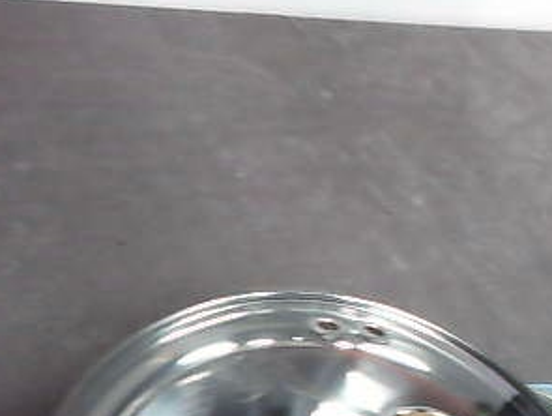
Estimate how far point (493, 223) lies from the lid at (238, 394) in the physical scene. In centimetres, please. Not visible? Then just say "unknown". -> 41 cm
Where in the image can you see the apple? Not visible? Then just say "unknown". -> unknown
